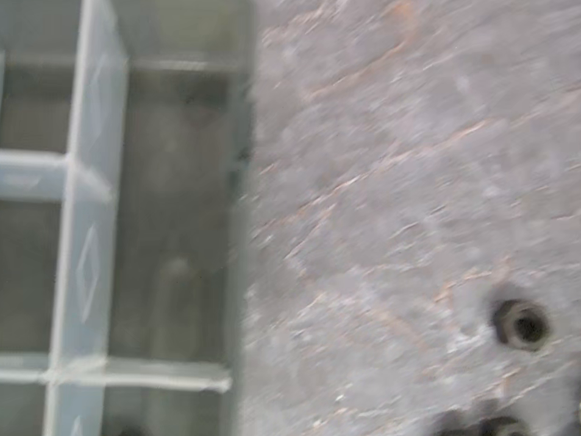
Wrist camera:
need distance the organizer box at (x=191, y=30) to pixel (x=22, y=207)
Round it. About 0.11 m apart.
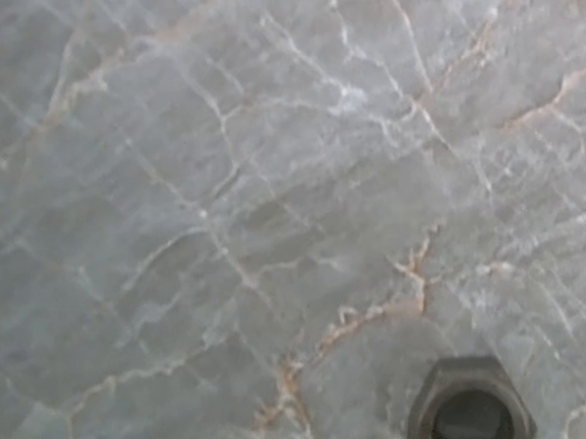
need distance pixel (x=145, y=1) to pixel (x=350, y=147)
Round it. About 0.04 m apart.
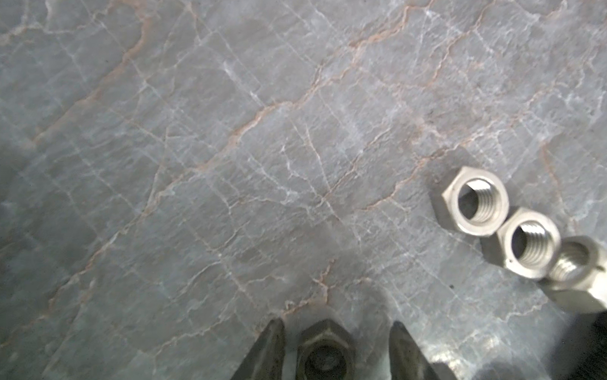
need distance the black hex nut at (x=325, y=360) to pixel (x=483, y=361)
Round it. About 0.06 m apart.
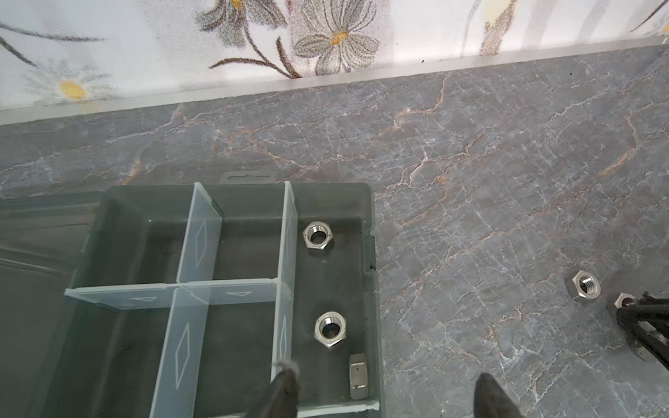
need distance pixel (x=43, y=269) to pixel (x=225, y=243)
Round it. About 0.13 m apart.
